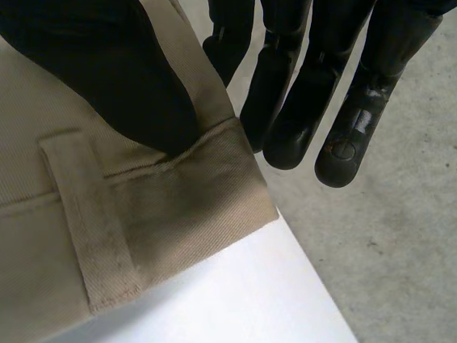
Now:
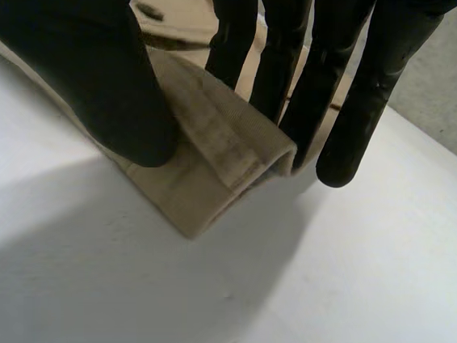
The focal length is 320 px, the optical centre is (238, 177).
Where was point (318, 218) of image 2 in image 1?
out of view
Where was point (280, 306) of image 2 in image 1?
out of view
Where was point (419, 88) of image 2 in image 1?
[314, 214]
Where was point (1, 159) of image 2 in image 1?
out of view
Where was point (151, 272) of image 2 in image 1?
out of view
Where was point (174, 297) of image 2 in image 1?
out of view
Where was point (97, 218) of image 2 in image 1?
out of view
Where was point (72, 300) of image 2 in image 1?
out of view
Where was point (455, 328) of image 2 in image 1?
out of view
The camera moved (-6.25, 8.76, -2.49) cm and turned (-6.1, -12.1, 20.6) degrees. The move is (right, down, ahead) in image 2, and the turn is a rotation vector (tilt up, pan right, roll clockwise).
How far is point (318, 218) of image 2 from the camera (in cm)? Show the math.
Same point in image 1: out of view, so can't triangulate
Depth ~ 17.8 cm
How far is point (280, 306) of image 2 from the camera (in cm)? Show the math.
Same point in image 1: out of view, so can't triangulate
Depth ~ 12.1 cm
